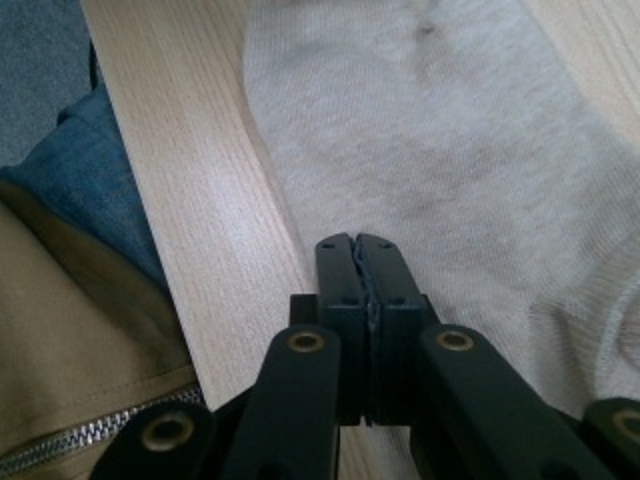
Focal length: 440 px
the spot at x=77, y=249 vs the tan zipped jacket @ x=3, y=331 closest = tan zipped jacket @ x=3, y=331
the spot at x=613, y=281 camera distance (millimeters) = 101
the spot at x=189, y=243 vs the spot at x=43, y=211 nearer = spot at x=189, y=243
